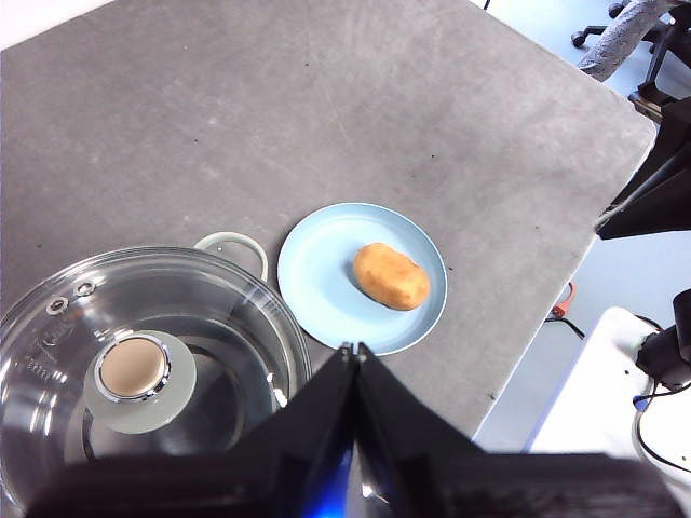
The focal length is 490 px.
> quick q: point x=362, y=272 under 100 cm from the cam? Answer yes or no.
Yes
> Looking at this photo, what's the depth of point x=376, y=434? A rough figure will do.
9 cm
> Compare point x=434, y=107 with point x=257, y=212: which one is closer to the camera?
Point x=257, y=212
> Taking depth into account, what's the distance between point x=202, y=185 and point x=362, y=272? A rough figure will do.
24 cm
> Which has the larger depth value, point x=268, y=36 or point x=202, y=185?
Point x=268, y=36
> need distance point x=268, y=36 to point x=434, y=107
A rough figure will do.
29 cm
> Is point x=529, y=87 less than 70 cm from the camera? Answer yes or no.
No
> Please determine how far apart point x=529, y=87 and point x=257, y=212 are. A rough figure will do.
52 cm
